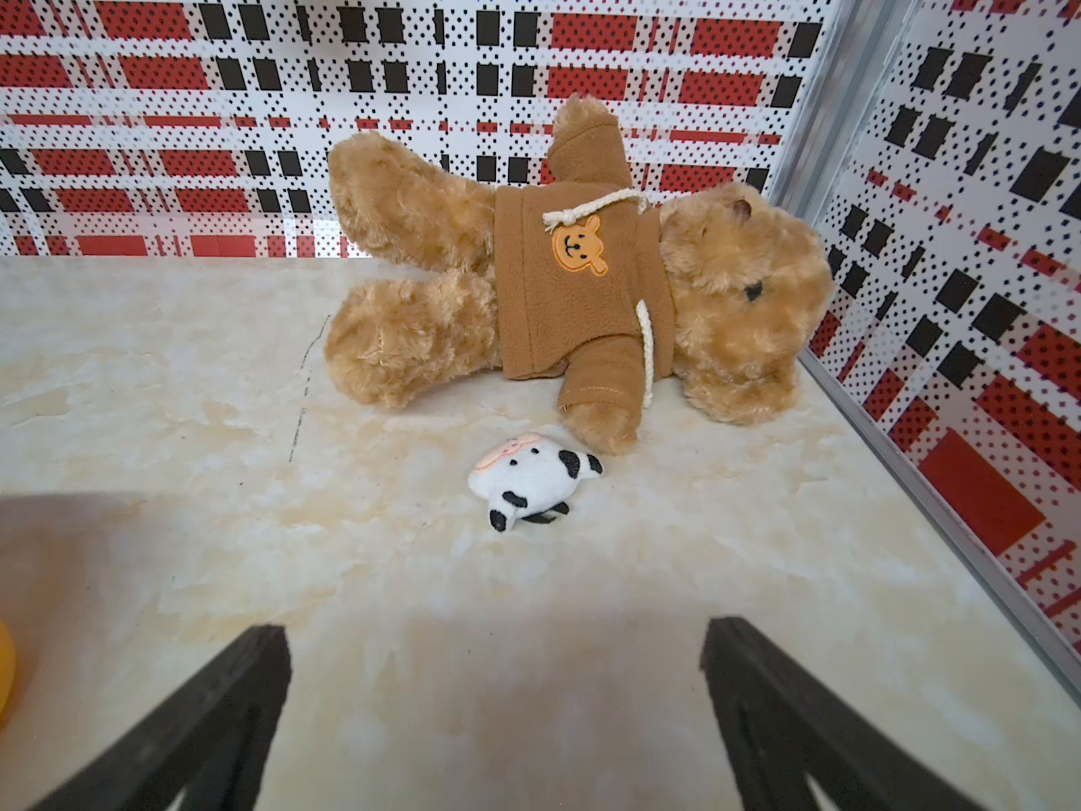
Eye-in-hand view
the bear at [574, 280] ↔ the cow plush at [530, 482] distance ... 11.3 centimetres
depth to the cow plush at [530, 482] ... 23.2 centimetres
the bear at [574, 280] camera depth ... 26.6 centimetres
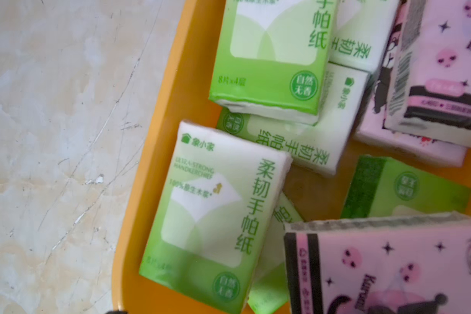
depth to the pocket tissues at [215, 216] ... 12.0 centimetres
